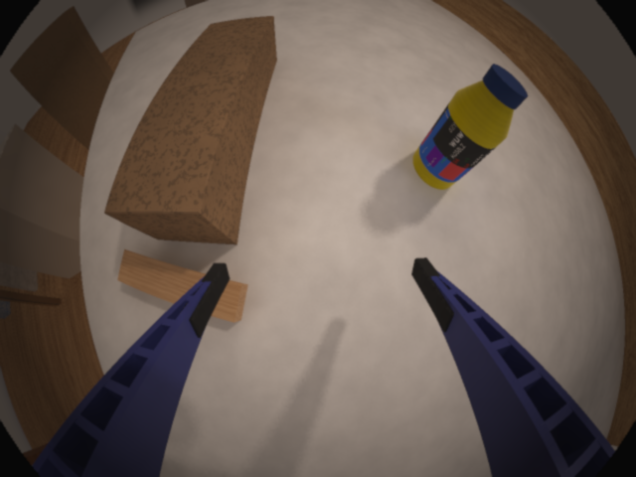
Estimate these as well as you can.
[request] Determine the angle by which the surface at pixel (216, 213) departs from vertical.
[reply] 0°
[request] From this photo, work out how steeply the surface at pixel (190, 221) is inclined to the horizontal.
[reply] 90°
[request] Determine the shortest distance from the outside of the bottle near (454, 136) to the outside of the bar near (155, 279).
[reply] 17.0 cm
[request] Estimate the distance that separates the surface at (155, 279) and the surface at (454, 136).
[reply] 23.7 cm
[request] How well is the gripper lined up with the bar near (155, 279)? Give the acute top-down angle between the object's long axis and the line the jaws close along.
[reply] 11°
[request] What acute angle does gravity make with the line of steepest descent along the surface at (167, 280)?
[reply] 90°
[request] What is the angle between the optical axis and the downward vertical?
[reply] 15°
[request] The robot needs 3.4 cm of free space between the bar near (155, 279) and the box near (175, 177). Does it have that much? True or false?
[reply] False
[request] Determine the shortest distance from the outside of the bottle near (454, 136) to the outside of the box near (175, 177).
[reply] 14.5 cm
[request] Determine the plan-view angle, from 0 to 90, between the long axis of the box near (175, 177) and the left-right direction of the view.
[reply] 88°
